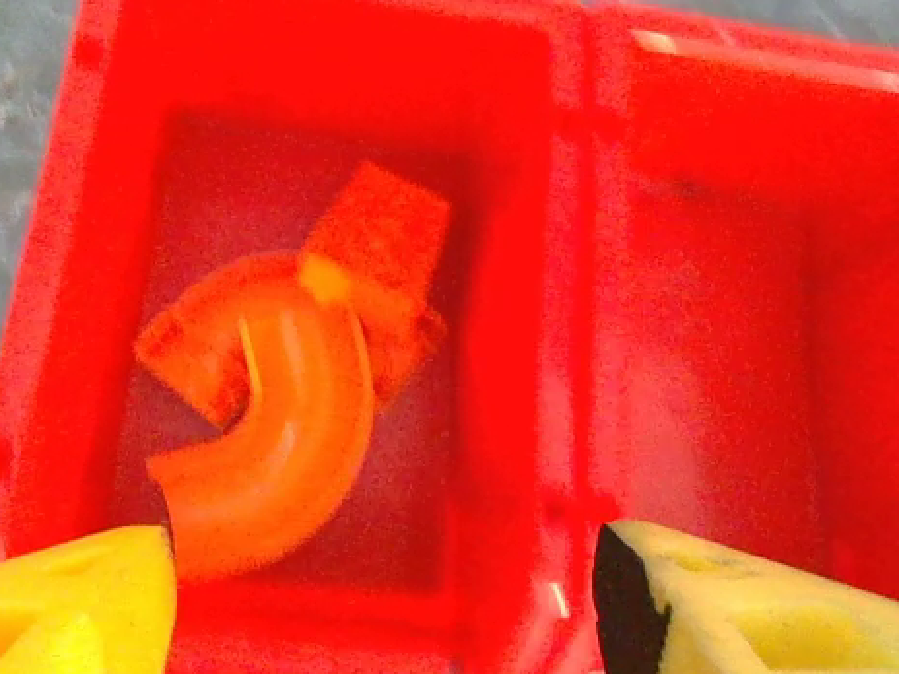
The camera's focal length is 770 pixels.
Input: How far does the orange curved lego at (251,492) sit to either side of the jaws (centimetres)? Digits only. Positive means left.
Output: 3.2
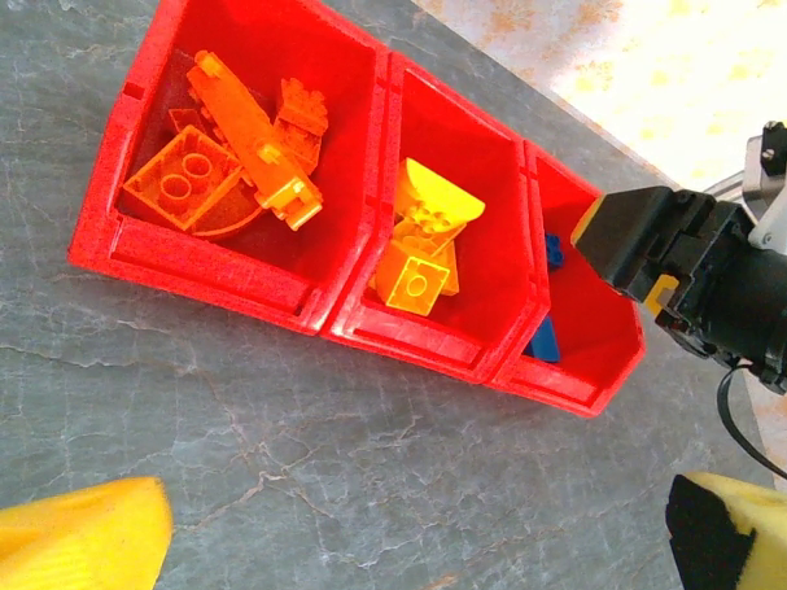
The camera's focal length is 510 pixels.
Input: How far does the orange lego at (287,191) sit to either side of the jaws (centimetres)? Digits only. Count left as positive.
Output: 6.2
